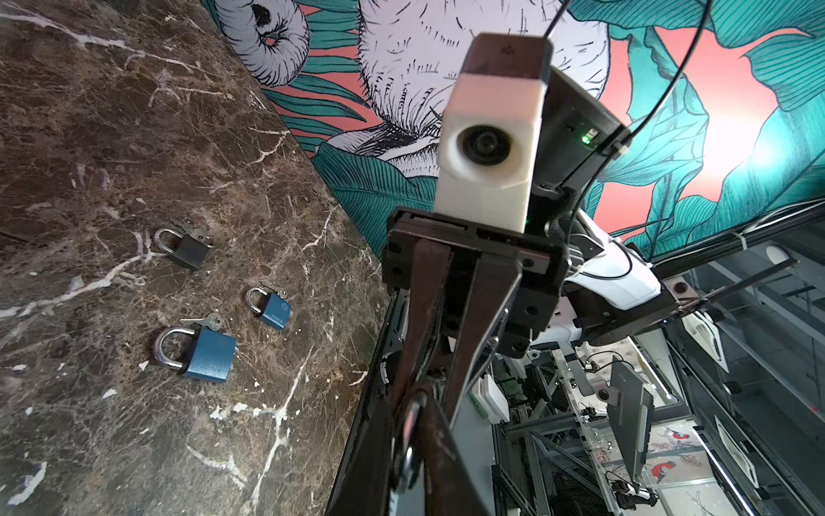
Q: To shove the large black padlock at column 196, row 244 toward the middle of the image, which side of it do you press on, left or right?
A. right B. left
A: B
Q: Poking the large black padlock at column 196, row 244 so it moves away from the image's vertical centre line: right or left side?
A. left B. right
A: B
